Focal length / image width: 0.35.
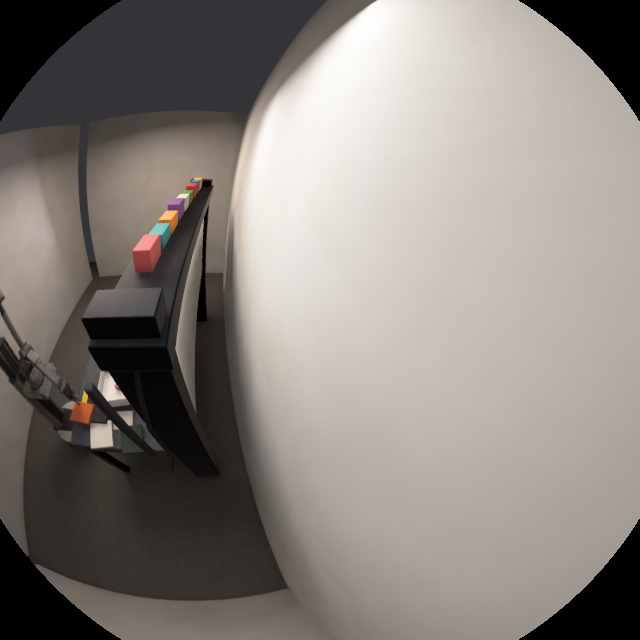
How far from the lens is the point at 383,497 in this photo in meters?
0.13

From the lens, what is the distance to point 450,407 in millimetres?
95

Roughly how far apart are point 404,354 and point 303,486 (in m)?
0.31

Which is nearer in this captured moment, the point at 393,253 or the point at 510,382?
the point at 510,382

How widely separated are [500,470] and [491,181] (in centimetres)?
13.0

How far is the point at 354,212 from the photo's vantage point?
166 millimetres

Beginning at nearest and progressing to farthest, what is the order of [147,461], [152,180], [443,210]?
1. [443,210]
2. [147,461]
3. [152,180]

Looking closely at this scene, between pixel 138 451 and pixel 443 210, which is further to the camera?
pixel 138 451

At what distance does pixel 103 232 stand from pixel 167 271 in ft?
12.15

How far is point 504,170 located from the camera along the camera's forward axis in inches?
2.34

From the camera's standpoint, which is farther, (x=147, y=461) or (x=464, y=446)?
(x=147, y=461)

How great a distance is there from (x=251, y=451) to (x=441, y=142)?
1.24m

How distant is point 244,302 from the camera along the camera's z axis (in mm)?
782

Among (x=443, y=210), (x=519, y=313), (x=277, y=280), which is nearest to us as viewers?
(x=519, y=313)

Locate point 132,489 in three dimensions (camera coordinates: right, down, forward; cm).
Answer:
(-162.7, 147.1, 107.9)

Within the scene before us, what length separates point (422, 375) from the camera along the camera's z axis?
0.11 m

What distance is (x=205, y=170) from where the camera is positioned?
2.53 metres

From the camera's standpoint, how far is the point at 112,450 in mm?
785

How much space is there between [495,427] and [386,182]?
0.15 m

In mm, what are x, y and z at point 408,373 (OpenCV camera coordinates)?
(51, 31, 123)

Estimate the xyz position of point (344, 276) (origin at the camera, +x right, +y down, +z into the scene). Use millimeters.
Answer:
(20, -36, 184)

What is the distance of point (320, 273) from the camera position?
224 mm

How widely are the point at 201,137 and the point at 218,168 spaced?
582 mm
